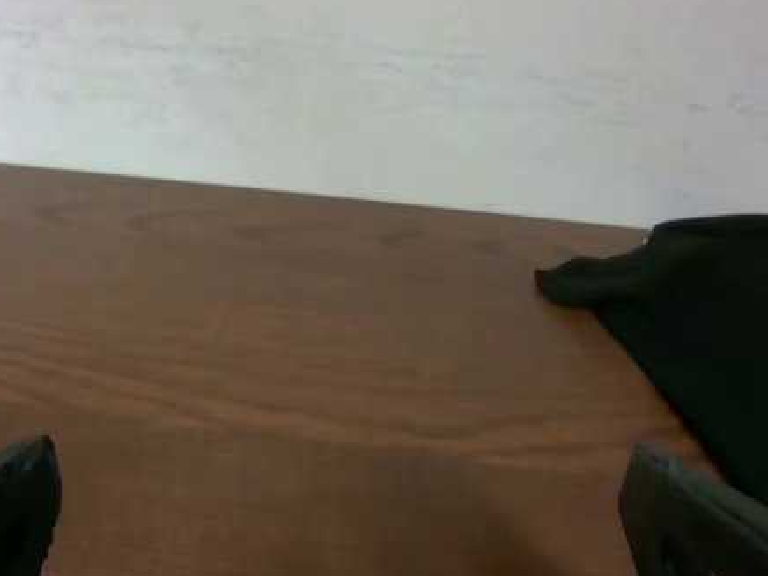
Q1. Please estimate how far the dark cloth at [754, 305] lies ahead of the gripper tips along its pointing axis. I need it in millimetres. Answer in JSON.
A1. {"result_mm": 251}

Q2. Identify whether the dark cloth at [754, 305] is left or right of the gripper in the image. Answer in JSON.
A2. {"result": "right"}

